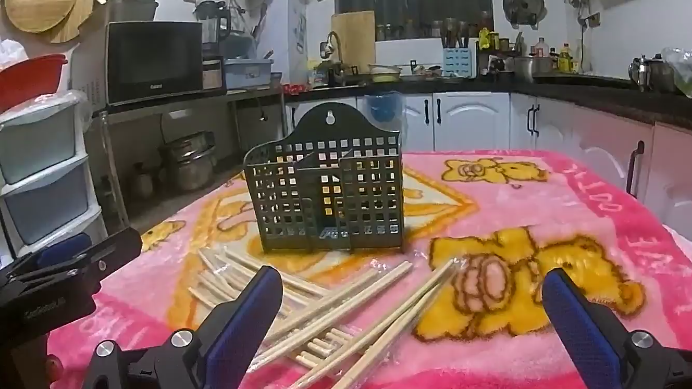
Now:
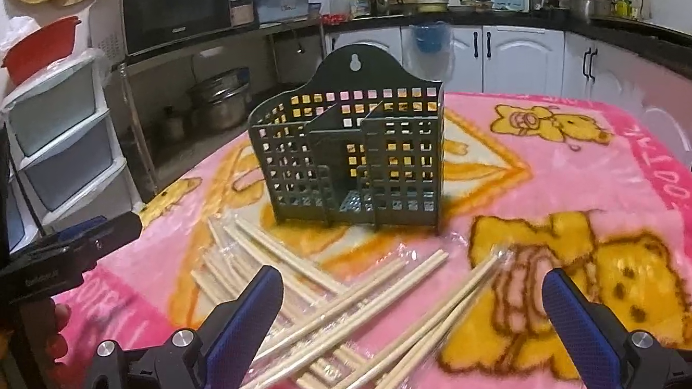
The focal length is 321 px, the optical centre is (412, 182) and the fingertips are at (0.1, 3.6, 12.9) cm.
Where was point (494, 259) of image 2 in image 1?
[450, 263]
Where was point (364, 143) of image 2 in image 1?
[340, 178]
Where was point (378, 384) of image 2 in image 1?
[365, 353]
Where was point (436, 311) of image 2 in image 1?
[407, 299]
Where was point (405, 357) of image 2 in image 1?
[386, 332]
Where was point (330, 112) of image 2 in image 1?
[309, 158]
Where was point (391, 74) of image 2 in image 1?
[359, 126]
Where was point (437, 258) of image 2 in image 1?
[404, 266]
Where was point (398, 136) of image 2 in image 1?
[368, 172]
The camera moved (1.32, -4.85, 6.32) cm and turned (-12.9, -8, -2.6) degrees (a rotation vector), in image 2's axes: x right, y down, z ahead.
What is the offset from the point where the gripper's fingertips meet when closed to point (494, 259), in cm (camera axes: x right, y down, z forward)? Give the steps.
In image 1: (450, 263)
Lens distortion: small
Corrected for the turn = (450, 263) rotated by (12.9, 8, 2.6) degrees = (493, 193)
Disparity in y = 193 - 259 = -66 px
Pixels from centre = 193 - 182 = 11 px
Depth = (focal length × move down - pixels from centre × move ahead) / disparity = (321 × (-4.85) - 11 × 6.32) / (-66) = (-1556.85 - 69.52) / (-66) = -1626.37 / (-66) = 24.6 cm
Right of the camera ≈ 6.6 cm
Down from the camera ≈ 6.2 cm
Offset = (right, down, depth) - fingertips = (6.6, 6.2, 24.6) - (0.1, 3.6, 12.9) = (6.5, 2.6, 11.7) cm
Between the fingers? no
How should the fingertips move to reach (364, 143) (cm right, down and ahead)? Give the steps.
In image 1: (340, 178)
Lens distortion: small
Corrected for the turn = (340, 178) rotated by (12.9, 8, 2.6) degrees = (387, 103)
Disparity in y = 103 - 143 = -40 px
Pixels from centre = 103 - 182 = -79 px
Depth = (focal length × move down - pixels from centre × move ahead) / disparity = (321 × (-4.85) - (-79) × 6.32) / (-40) = (-1556.85 - (-499.28)) / (-40) = -1057.57 / (-40) = 26.4 cm
Right of the camera = (x - centre x) × depth / focal length = (364 - 412) × 26.4 / 321 = -3.9 cm
Down from the camera = (y - centre y) × depth / focal length = (143 - 182) × 26.4 / 321 = -3.2 cm
Offset = (right, down, depth) - fingertips = (-3.9, -3.2, 26.4) - (0.1, 3.6, 12.9) = (-4.0, -6.8, 13.5) cm
Between the fingers? no
